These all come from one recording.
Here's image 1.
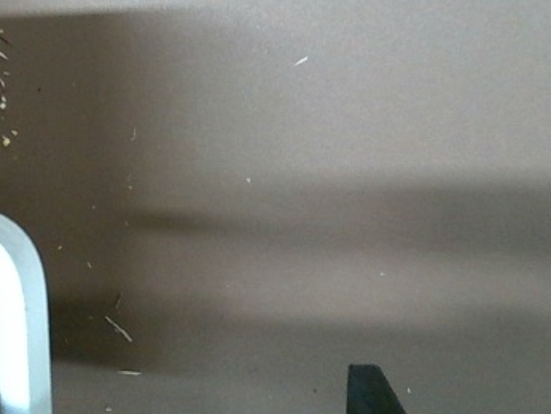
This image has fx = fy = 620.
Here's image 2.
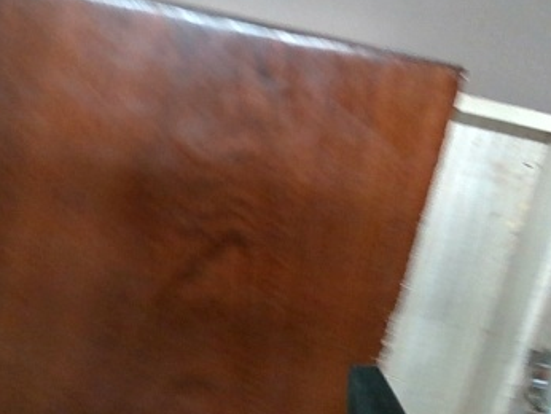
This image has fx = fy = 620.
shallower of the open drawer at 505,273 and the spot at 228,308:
the spot at 228,308
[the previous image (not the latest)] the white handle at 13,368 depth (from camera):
13.2cm
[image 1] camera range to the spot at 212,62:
26.6cm
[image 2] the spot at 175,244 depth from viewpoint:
34.1cm
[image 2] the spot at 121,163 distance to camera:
32.7cm
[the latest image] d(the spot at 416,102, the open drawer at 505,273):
18.2cm
